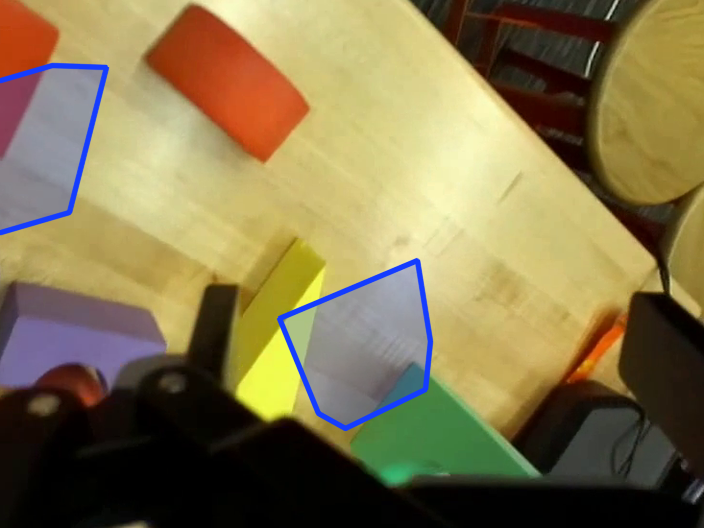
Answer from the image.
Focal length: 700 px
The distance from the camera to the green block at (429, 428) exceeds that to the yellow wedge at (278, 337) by 102 millimeters.
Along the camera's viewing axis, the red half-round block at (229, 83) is 312 millimeters out.
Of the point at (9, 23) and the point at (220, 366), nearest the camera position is the point at (220, 366).
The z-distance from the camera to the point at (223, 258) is 390 millimeters.
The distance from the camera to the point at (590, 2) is 1777 millimeters.
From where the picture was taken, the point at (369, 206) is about 428 millimeters away.
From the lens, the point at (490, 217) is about 486 millimeters away.
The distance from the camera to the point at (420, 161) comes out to 434 millimeters.
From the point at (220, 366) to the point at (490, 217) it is 384 millimeters.
